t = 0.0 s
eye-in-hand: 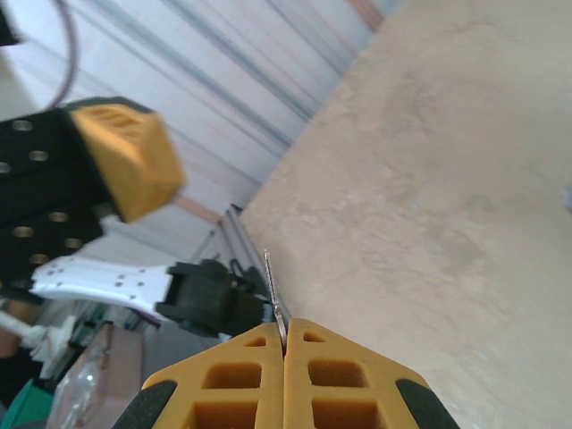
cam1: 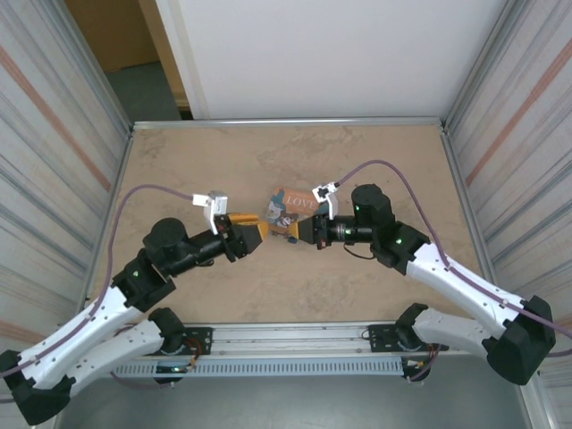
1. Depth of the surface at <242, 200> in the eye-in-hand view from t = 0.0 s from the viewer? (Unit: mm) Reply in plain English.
Approximately 779 mm.
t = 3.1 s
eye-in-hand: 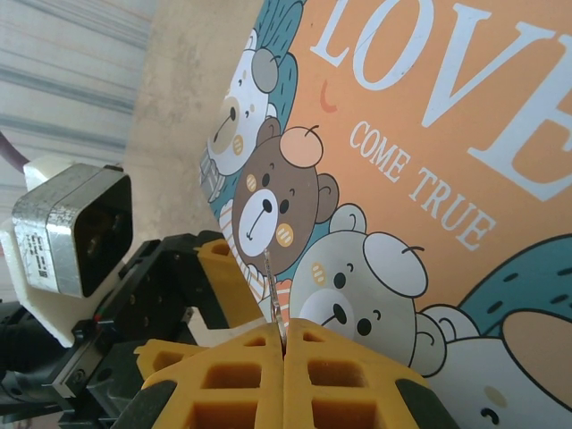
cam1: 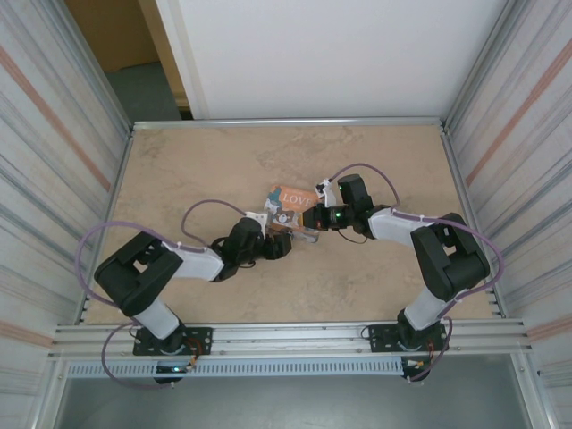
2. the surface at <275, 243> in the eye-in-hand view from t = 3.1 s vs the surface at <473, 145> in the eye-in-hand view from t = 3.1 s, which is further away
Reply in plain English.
The surface at <275, 243> in the eye-in-hand view from t = 3.1 s is deeper.
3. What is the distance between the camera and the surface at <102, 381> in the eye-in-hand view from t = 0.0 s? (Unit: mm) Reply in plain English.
The surface at <102, 381> in the eye-in-hand view from t = 0.0 s sits about 653 mm away.
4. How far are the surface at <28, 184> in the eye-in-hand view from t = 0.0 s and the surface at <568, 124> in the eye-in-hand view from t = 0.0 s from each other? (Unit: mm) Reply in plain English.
~412 mm
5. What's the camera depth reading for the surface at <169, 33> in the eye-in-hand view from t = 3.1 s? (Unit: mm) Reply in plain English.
Roughly 477 mm from the viewpoint.
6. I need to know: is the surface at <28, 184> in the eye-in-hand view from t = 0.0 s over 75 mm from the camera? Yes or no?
yes
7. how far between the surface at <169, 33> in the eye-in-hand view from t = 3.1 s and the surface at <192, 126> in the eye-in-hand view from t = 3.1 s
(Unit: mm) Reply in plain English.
Around 188 mm, point to point.
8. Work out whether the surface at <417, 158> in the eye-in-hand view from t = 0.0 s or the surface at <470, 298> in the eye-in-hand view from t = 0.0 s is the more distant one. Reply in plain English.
The surface at <417, 158> in the eye-in-hand view from t = 0.0 s is more distant.
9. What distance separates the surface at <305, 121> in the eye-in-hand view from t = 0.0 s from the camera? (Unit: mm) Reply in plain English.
The camera is 745 mm from the surface at <305, 121> in the eye-in-hand view from t = 0.0 s.
